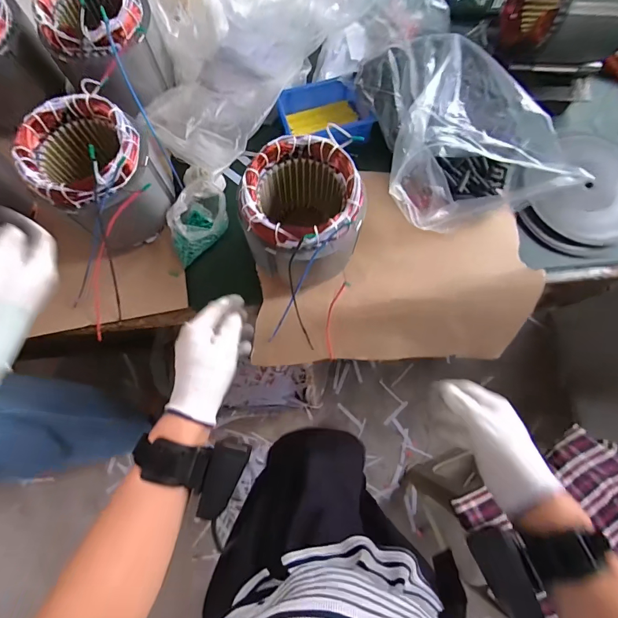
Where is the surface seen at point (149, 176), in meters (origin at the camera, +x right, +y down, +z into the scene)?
(-0.223, -0.184, 0.522)

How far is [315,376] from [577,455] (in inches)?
25.24

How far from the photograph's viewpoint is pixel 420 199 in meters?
0.541

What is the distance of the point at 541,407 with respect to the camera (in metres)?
1.369

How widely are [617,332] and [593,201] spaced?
3.284ft

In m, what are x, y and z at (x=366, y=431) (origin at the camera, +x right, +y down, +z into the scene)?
(0.198, 0.420, 1.286)

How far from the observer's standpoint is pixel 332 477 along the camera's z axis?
62.5cm

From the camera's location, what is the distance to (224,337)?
0.386m

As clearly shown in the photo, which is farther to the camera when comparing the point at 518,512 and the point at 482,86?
the point at 482,86

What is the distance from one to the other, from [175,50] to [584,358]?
1693 mm

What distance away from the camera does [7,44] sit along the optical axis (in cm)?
53.8

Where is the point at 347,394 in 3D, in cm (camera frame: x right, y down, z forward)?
(13.5, 30.2, 131.6)

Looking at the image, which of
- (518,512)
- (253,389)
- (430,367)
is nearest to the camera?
(518,512)

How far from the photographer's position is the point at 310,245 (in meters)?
0.439

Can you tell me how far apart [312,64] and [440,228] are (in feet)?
1.192

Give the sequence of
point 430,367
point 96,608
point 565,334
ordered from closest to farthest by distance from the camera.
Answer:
1. point 96,608
2. point 430,367
3. point 565,334

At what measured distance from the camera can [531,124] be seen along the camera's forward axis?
1.799 feet

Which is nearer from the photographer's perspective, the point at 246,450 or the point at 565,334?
the point at 246,450

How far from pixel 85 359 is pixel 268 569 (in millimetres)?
1124

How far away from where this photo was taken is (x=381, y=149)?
0.611 m

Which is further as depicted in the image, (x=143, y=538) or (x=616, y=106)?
(x=616, y=106)

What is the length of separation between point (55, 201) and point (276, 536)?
48.8 cm

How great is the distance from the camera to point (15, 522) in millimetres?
1232
